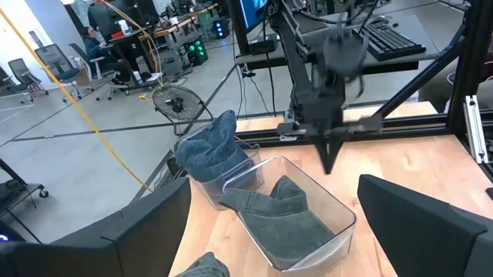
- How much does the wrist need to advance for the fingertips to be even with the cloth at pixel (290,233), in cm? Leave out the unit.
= 23.5
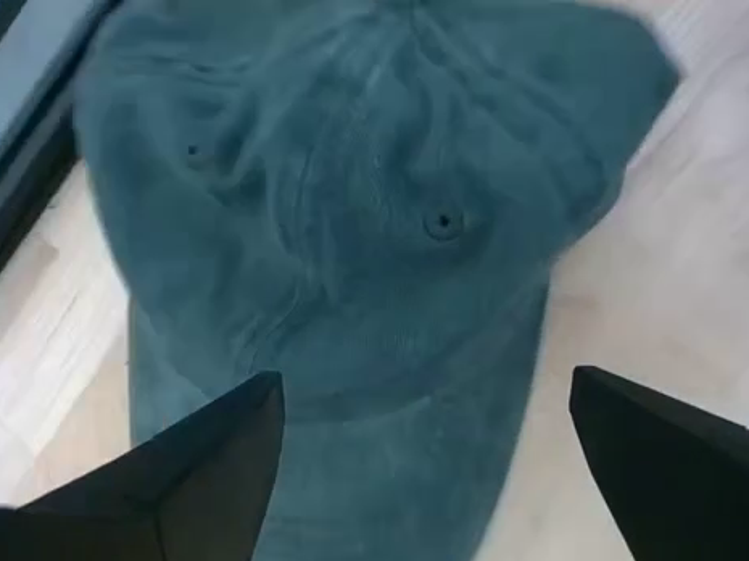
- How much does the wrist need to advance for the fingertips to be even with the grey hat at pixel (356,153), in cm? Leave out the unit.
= 5.0
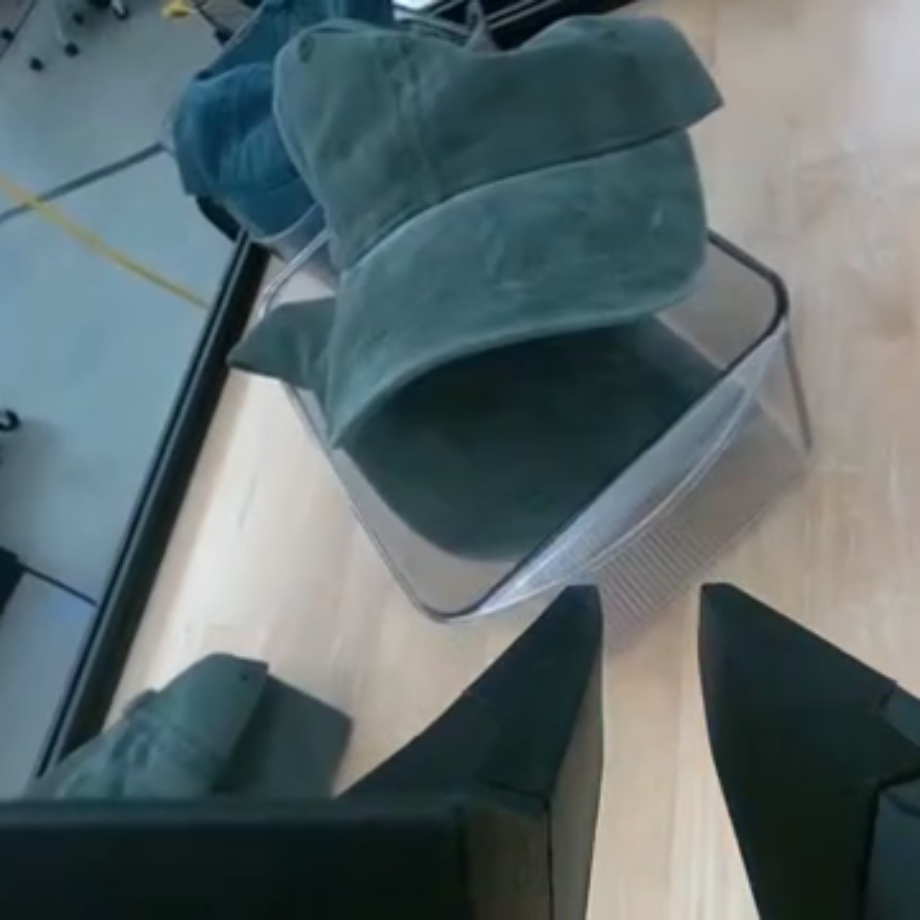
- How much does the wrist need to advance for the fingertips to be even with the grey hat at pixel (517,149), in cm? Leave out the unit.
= 15.4
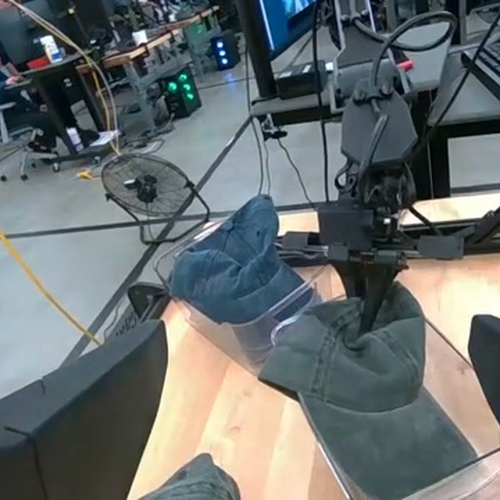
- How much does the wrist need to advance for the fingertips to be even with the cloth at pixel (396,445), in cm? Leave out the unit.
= 20.1
